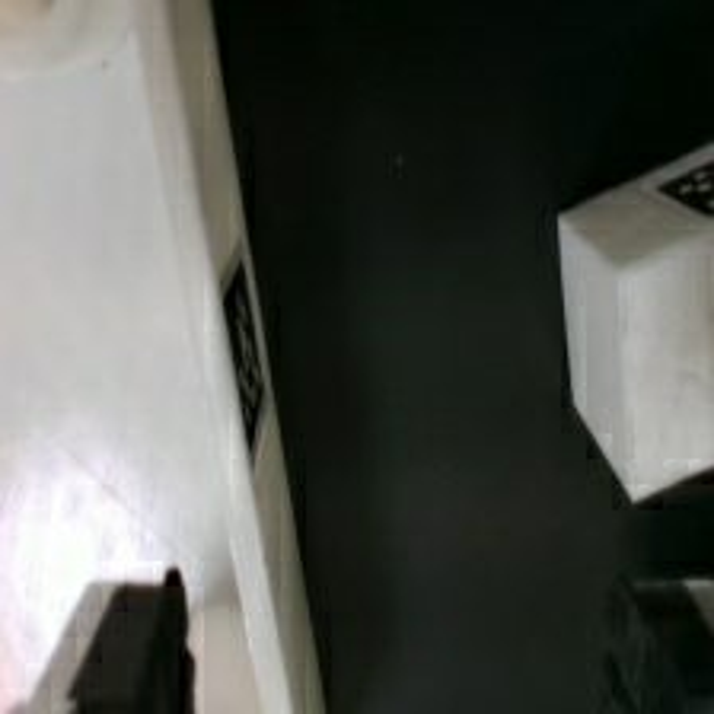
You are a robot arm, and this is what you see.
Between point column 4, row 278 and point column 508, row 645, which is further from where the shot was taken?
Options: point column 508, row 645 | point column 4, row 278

point column 508, row 645

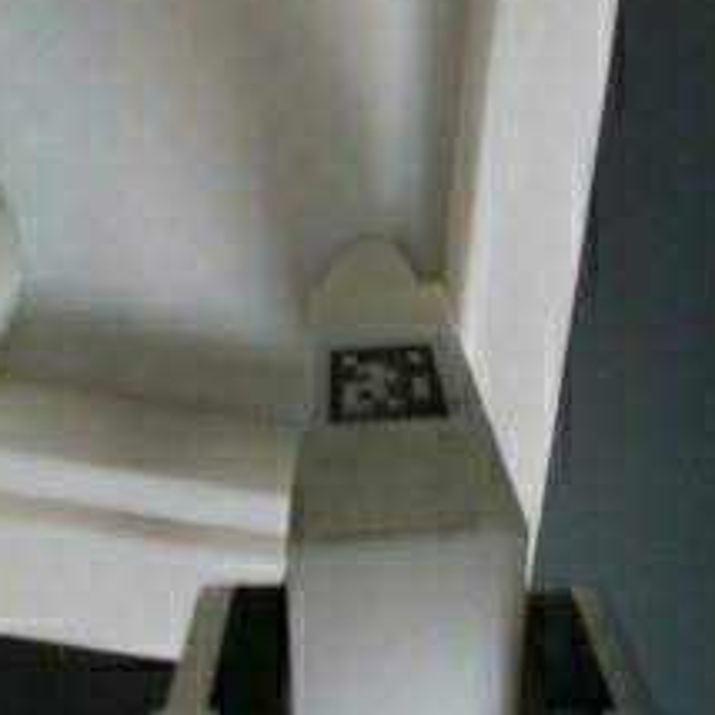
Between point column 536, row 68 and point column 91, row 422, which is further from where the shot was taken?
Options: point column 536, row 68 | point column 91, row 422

point column 91, row 422

